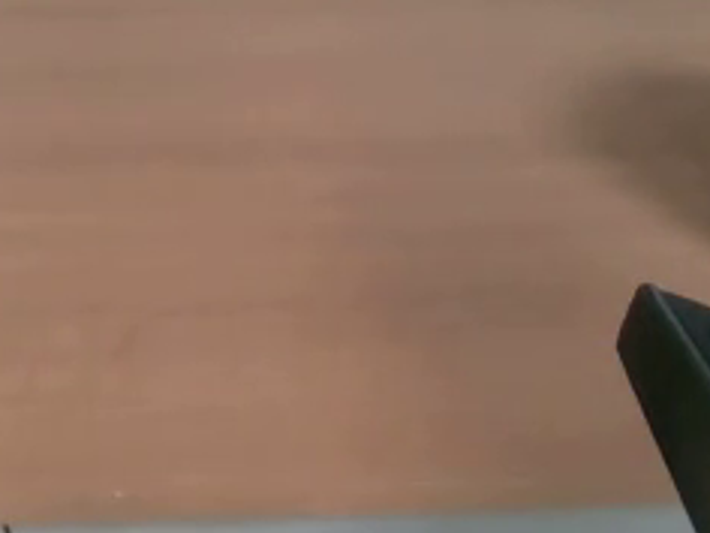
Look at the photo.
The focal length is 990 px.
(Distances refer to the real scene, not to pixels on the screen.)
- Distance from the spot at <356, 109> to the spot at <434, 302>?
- 20.0 centimeters.
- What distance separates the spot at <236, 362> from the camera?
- 44.1 centimeters.
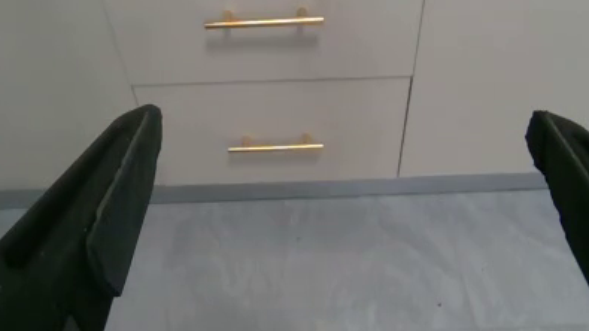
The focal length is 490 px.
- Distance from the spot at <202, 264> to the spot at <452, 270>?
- 43.8 centimeters.
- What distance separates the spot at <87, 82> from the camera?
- 71.0 centimeters.
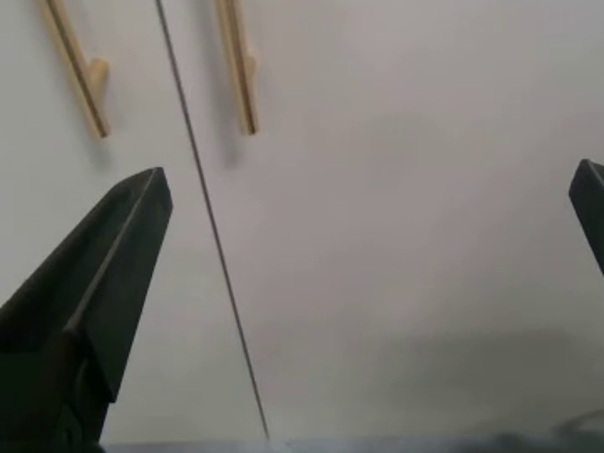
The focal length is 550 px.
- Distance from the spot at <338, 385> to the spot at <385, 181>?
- 26.9 centimeters.
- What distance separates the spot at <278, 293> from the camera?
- 43.1 centimeters.
